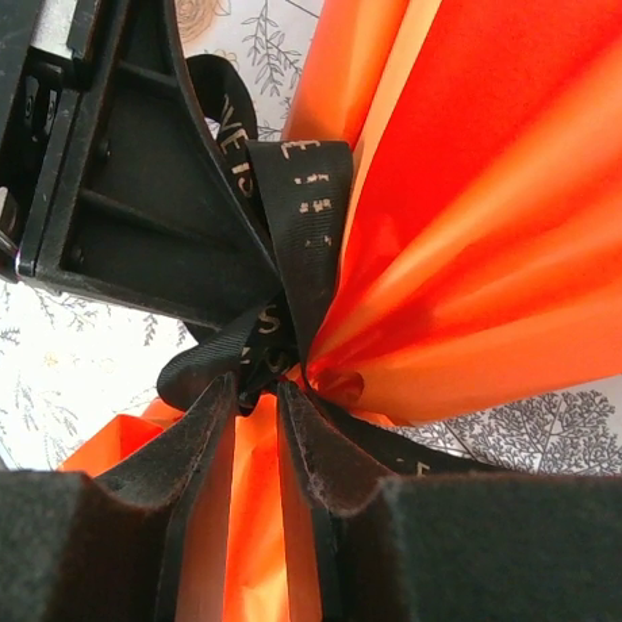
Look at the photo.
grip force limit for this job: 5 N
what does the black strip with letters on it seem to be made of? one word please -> fabric
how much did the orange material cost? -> can't tell from the photo
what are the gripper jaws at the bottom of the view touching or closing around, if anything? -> they seem to be at the bunched orange material, close to the knot in the black ribbon.
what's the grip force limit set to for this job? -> 5 N
can u tell if the ribbon near (299, 217) is left or right of gripper
Tell me briefly. -> I'm going with right.
